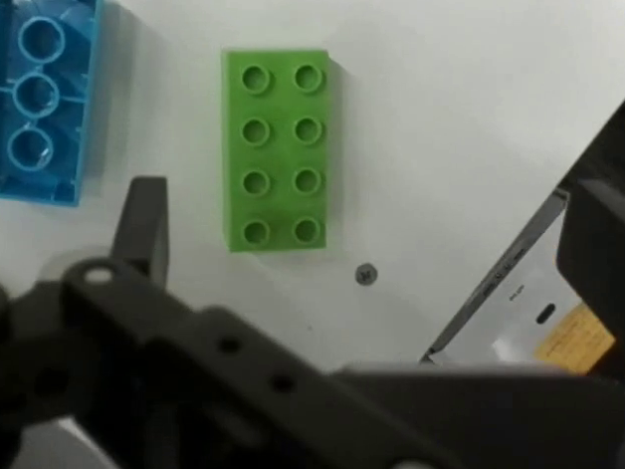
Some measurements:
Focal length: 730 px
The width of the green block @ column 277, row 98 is 1.3 inches.
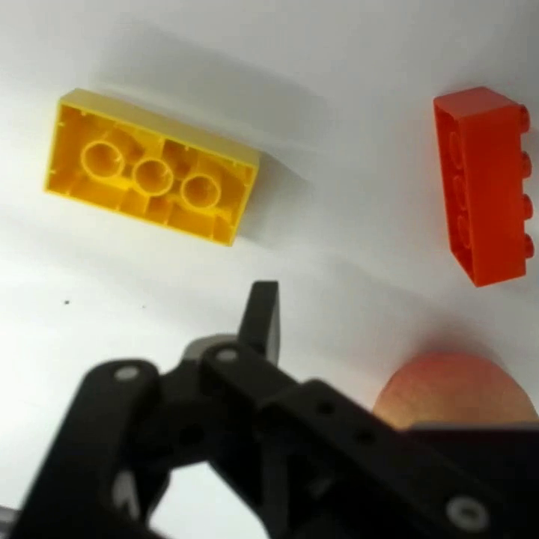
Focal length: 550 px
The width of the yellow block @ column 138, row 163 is 1.4 inches.
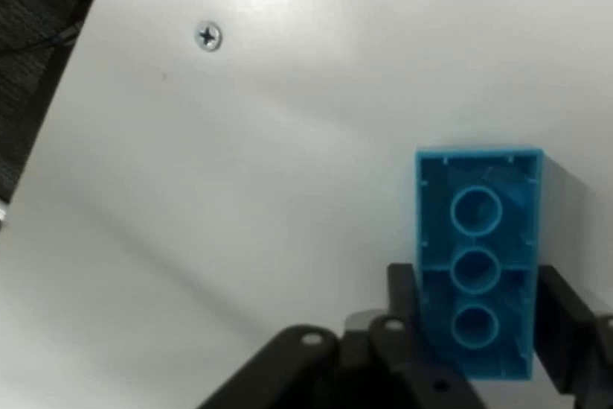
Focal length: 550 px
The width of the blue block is 1.2 inches.
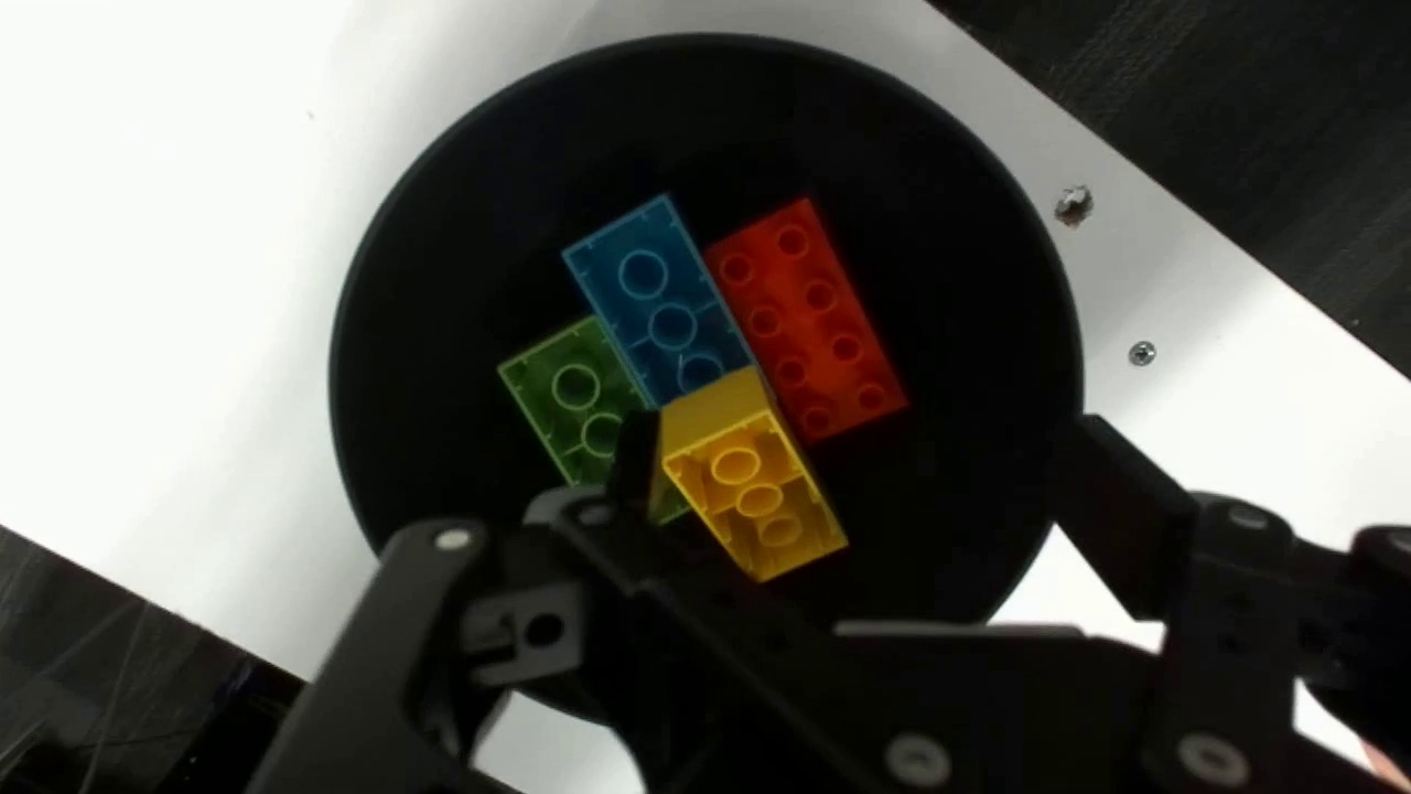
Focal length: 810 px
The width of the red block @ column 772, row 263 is 1.1 inches.
